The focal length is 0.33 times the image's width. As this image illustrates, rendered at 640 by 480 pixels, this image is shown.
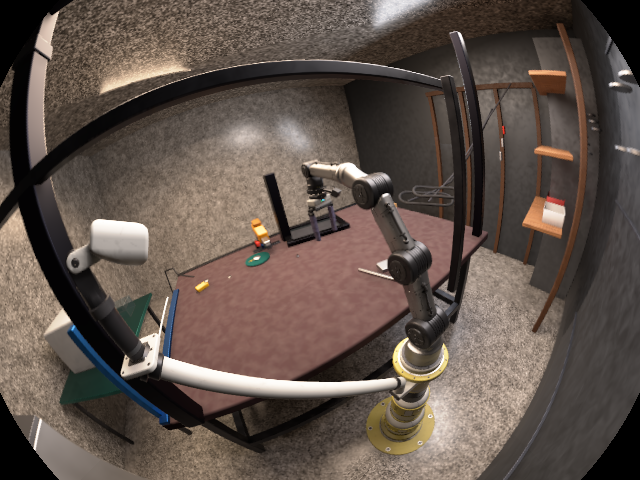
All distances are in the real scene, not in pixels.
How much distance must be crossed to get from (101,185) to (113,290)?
1.586 meters

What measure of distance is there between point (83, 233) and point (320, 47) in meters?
3.428

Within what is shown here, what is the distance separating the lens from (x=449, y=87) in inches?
17.22

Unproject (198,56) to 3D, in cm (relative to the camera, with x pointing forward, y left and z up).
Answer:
(112.0, 102.9, 155.4)

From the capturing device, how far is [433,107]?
2067 millimetres

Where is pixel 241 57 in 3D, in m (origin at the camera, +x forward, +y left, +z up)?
(1.433, 0.759, 1.764)

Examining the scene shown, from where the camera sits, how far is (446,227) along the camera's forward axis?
1.250 meters

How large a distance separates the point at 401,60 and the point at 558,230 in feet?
9.125

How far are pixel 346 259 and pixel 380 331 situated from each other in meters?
0.529

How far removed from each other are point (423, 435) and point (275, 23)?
294.6 centimetres

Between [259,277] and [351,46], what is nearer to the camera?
[259,277]

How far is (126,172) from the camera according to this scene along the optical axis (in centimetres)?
209.5

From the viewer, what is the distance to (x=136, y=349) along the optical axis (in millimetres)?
155

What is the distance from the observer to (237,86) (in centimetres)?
29.0

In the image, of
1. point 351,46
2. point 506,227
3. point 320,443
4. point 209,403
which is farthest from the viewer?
point 506,227

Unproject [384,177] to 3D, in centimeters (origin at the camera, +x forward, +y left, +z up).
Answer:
(45.2, -14.5, 14.1)

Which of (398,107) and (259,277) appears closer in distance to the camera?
(259,277)

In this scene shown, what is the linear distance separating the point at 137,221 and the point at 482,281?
453.8 cm

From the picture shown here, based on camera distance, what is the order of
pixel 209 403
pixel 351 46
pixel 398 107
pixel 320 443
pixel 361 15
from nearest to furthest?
pixel 209 403
pixel 320 443
pixel 361 15
pixel 351 46
pixel 398 107

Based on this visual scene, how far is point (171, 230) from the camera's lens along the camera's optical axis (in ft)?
8.839

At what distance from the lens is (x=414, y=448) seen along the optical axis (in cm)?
69.4

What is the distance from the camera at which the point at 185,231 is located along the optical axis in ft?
9.222

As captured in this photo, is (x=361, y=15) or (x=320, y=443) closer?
(x=320, y=443)
